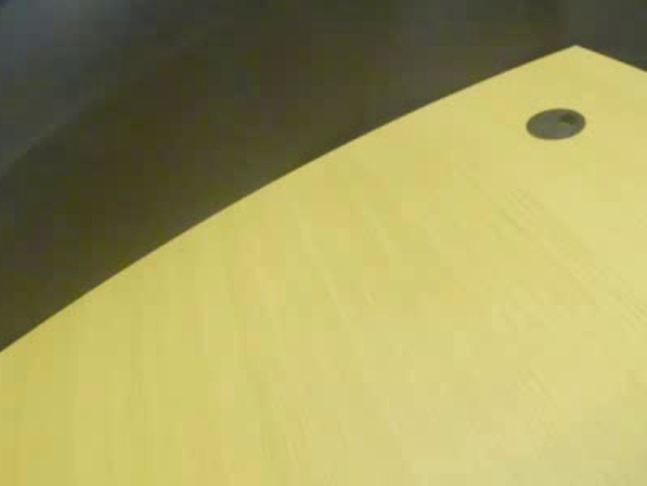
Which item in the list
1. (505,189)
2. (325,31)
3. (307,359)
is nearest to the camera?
(307,359)

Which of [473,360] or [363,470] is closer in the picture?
[363,470]

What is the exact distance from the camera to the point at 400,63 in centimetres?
53.8

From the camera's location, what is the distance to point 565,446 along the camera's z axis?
8.60 inches

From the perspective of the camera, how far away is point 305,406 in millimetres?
308

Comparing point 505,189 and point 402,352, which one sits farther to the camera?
point 505,189

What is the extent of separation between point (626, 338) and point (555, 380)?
0.050 m

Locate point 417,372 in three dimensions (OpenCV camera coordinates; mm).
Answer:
(54, 83, 295)

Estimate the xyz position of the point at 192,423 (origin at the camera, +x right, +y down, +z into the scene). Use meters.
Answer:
(-0.091, 0.135, 0.334)

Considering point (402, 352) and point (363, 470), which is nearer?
point (363, 470)

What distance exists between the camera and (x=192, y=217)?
584mm

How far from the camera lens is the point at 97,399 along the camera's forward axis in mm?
405

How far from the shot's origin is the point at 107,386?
1.356 ft

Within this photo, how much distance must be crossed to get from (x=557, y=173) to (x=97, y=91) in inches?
16.86

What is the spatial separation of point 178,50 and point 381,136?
0.765ft

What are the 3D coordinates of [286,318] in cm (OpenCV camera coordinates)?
(-2.7, 6.2, 38.7)

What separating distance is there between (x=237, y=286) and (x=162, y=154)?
0.196 metres

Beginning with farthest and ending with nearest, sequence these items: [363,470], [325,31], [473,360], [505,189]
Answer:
[325,31]
[505,189]
[473,360]
[363,470]

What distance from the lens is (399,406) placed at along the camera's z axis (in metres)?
0.280

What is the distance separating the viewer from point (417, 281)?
35.9 centimetres

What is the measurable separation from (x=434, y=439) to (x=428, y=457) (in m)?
0.012

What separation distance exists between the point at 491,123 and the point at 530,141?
6.1 cm

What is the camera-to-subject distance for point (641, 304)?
0.265 meters
